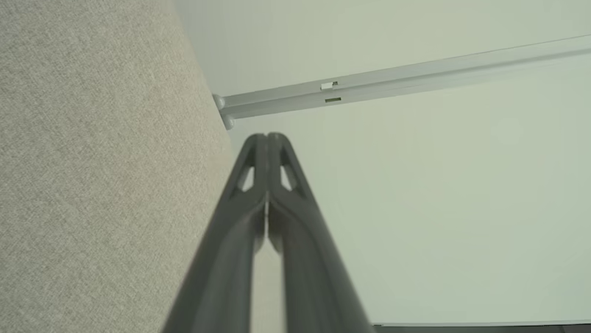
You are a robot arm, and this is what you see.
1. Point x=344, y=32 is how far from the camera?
66.1 cm.
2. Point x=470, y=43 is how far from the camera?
66.3 cm.
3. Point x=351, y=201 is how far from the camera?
94.1 cm.
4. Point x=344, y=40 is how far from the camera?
67.4 cm.
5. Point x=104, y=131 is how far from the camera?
23.4 cm.
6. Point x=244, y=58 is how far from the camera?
71.3 cm.
